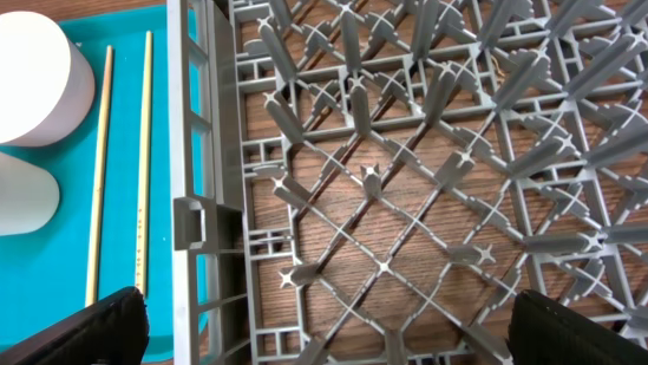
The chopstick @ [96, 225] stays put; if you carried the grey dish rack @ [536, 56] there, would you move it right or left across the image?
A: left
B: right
A
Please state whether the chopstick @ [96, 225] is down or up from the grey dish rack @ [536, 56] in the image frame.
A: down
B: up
A
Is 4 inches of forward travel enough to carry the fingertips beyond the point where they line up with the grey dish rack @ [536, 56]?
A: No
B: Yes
A
